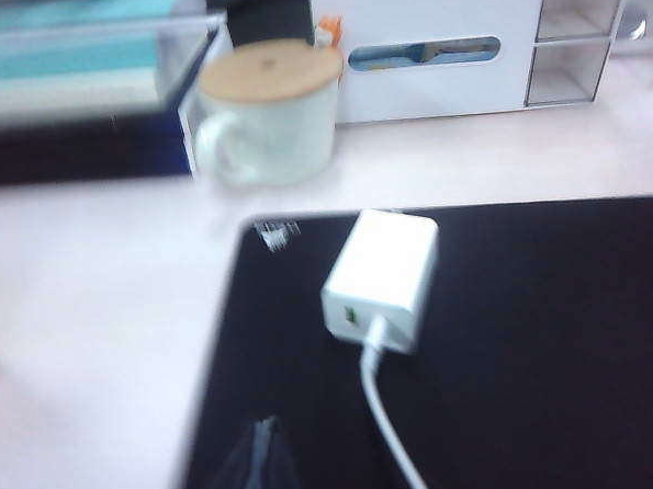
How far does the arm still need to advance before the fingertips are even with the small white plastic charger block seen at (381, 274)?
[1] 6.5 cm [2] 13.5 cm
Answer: 2
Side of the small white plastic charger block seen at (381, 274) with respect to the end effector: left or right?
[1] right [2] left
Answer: 1
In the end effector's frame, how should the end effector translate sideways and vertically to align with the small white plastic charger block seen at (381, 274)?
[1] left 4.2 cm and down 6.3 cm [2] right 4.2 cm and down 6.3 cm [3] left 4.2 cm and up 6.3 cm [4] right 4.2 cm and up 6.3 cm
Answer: 2
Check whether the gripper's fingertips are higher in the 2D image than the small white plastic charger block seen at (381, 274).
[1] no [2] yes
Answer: 1
